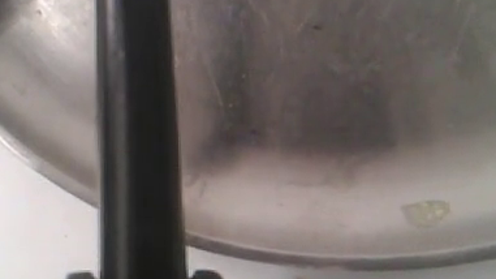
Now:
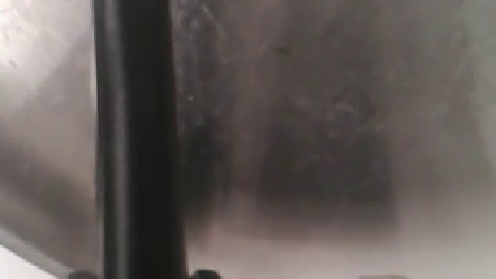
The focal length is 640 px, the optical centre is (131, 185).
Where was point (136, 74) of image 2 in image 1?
moved
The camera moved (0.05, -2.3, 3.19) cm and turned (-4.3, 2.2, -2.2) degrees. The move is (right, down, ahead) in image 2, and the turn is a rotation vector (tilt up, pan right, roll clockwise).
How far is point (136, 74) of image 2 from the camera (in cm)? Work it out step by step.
Same point in image 1: it moved, so can't triangulate
Depth ~ 11.3 cm
